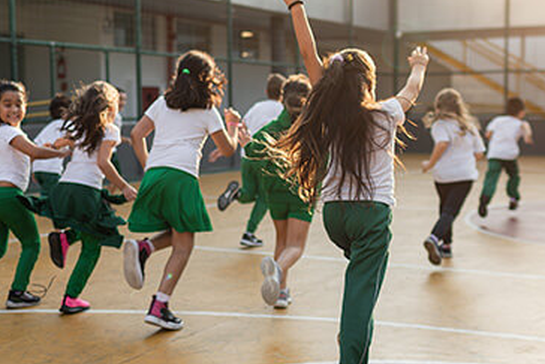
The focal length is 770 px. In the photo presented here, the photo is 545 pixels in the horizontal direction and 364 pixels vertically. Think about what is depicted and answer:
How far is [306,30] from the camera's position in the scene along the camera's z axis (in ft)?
11.3

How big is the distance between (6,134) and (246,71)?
16416 millimetres

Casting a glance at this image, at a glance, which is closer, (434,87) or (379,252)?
(379,252)

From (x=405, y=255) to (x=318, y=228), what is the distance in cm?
173

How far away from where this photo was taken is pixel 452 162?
6.74m

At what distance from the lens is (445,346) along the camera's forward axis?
4.21 m

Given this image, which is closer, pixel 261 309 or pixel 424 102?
pixel 261 309

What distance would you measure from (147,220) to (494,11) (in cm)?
1843

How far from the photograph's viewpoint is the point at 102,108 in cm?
484

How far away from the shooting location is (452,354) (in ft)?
13.4

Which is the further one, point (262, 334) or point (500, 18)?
point (500, 18)

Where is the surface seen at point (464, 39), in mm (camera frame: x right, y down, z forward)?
(5744, -4245, 22741)

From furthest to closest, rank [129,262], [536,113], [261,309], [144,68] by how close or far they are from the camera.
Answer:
[536,113]
[144,68]
[261,309]
[129,262]

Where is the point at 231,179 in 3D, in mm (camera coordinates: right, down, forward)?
(-777, -56, 14517)

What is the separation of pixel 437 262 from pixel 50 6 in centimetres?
1297

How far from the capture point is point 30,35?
1692 centimetres

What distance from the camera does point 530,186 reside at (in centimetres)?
1279

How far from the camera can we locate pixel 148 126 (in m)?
4.56

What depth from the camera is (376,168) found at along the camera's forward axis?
3.18m

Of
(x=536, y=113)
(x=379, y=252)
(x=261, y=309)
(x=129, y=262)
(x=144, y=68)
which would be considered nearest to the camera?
(x=379, y=252)

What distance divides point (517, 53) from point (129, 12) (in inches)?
475

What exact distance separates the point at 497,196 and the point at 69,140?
310 inches

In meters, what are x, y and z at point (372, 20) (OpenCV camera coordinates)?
(2.82, -4.57, 21.60)
